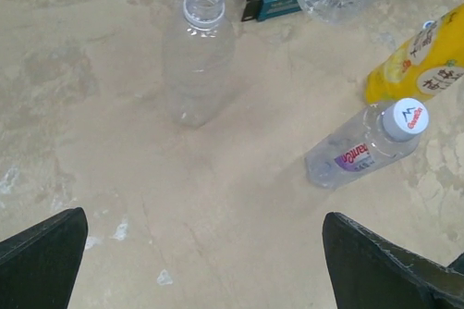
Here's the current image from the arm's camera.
Measuring distance in pixels from the image's bottom edge, which of the orange-yellow bottle @ (447, 47) or the white cap @ (404, 117) is farther? Format: JSON
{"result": "the orange-yellow bottle"}

With pixel columns counted from the left edge, is the centre column minus the orange-yellow bottle @ (447, 47)'s column positive or negative? Format: JSON
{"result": "negative"}

